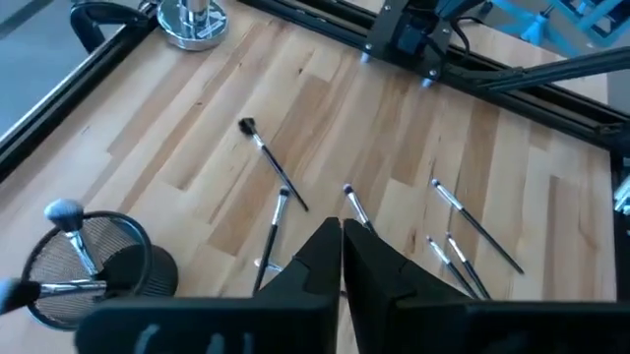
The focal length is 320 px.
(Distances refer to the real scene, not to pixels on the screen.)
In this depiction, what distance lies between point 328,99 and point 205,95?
0.171 m

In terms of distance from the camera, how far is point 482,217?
1.362ft

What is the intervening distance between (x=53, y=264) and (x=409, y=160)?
0.393 m

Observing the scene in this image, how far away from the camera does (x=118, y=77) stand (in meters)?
0.429

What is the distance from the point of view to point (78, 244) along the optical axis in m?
0.251

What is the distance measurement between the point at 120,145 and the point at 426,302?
0.428 metres

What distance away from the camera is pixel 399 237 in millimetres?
388

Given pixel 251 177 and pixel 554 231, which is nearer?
pixel 251 177

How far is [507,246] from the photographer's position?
402 millimetres

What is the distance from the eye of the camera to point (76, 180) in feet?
1.193

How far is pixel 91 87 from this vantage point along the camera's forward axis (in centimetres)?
41.1

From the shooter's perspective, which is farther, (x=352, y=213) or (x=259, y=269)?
(x=352, y=213)

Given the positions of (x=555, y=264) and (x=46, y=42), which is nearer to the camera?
(x=555, y=264)

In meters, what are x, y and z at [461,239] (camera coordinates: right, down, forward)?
(0.180, 0.074, 0.398)

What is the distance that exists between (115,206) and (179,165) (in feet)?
0.269

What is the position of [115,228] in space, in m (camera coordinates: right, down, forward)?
(-0.172, 0.041, 0.270)

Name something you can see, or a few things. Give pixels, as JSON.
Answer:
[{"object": "black mesh cup", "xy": [98, 270]}]

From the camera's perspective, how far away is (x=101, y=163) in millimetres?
376
